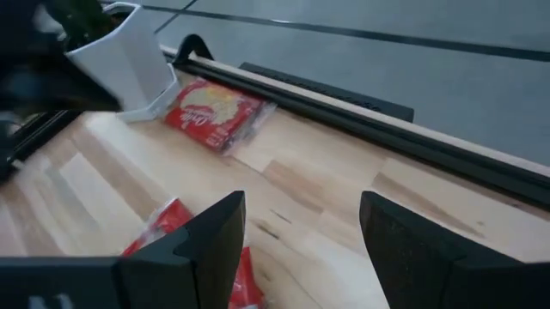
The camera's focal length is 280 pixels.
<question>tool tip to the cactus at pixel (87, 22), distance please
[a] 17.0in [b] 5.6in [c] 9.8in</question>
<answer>[a] 17.0in</answer>
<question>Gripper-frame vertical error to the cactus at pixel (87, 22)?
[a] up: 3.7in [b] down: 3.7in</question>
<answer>[a] up: 3.7in</answer>
